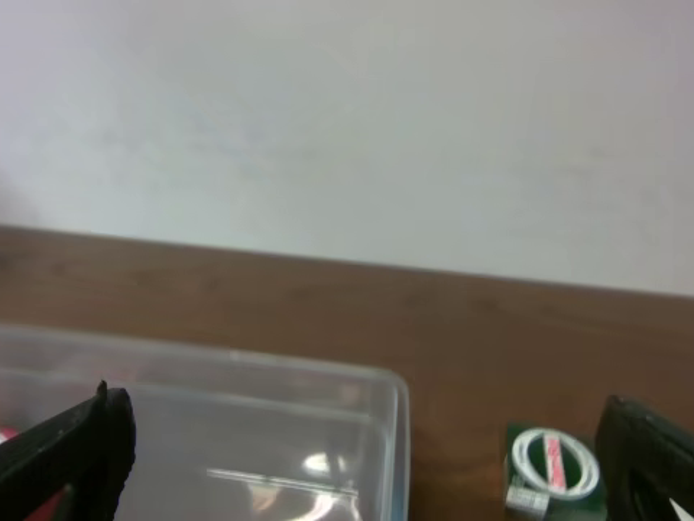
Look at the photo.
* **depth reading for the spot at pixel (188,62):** 56.3 centimetres
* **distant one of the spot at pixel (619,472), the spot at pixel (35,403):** the spot at pixel (35,403)
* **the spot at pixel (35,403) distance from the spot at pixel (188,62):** 41.2 centimetres
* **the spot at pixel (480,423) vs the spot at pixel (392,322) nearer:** the spot at pixel (480,423)
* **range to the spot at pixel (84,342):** 29.5 centimetres
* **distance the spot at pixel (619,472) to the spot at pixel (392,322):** 42.2 centimetres
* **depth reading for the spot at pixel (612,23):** 46.6 centimetres
